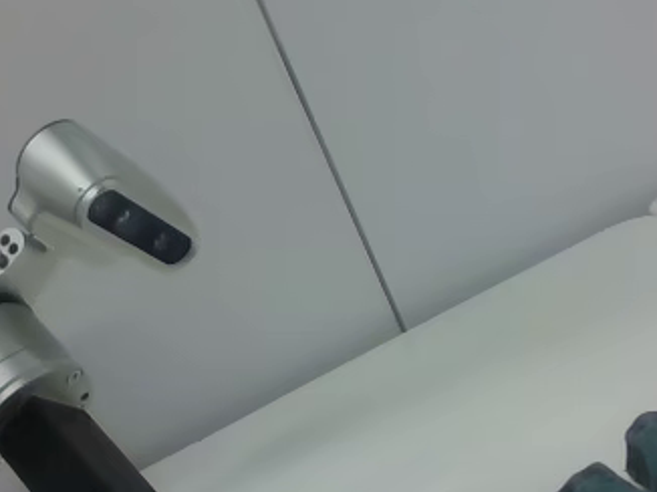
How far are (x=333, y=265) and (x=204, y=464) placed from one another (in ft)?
0.584

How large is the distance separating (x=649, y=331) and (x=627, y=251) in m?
0.162

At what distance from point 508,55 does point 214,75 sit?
0.218m

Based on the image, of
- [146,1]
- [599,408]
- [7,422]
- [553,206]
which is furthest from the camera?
[553,206]

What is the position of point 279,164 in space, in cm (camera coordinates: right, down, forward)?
(-3.5, -5.7, 85.4)

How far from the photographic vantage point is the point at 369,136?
87.2 centimetres

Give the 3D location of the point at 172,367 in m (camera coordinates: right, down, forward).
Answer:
(-0.109, 0.085, 0.843)

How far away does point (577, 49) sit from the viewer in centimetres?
91.2

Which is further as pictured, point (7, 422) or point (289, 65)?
point (289, 65)

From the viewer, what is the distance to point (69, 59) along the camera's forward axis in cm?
80.6

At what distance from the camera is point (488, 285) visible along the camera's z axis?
90.5cm

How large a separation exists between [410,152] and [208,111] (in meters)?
0.150

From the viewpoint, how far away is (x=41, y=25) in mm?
799

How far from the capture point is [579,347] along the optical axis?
2.308 feet

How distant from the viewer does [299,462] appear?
71.1 cm

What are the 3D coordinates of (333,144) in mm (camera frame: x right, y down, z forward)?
(3, -72, 865)

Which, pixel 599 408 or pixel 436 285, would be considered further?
pixel 436 285

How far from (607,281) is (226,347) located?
262 mm

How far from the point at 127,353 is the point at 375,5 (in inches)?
11.79

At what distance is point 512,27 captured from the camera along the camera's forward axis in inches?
35.30

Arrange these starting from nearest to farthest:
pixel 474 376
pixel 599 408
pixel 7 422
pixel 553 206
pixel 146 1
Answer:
pixel 7 422, pixel 599 408, pixel 474 376, pixel 146 1, pixel 553 206

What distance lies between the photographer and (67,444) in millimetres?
459

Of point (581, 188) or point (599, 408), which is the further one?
point (581, 188)
